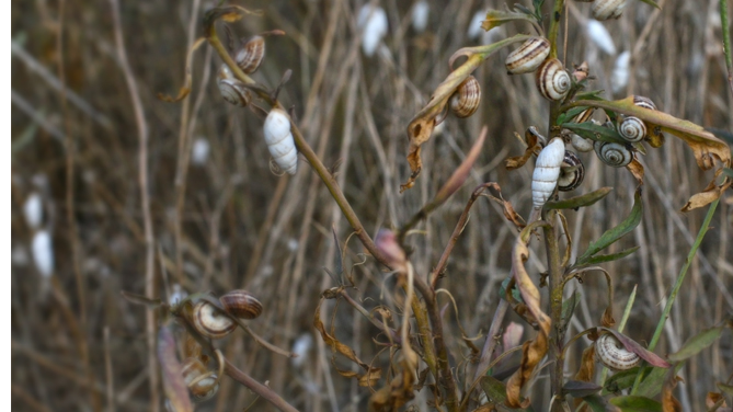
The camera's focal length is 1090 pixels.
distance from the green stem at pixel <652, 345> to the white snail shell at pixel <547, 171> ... 7.2 cm.
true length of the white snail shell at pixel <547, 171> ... 2.2 cm.
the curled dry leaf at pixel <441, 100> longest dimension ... 5.5 cm.
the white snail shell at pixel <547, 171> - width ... 0.7 cm.
